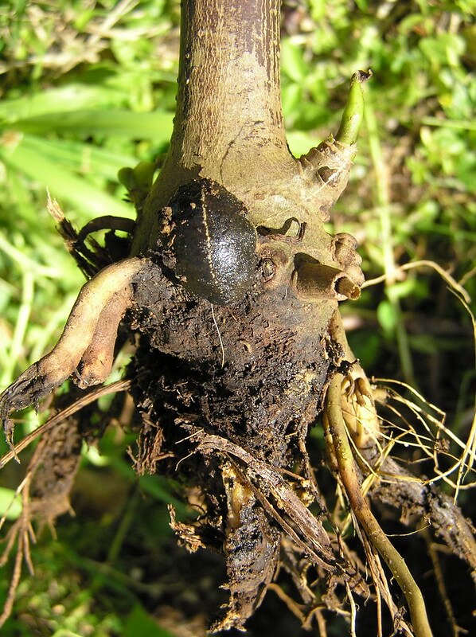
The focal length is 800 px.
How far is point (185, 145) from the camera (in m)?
0.20
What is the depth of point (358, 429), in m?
0.21
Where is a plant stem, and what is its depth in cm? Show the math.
Position in the image: (353, 110)
Edge pixels: (345, 143), (362, 71)
Apparent size = sqrt((362 - 345)^2 + (143 - 71)^2) = 74 px
Physical size: about 1.8 cm
Depth = focal length * physical size / apparent size = 800 * 1.8 / 74 = 19.5 cm
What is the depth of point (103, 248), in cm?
21.7
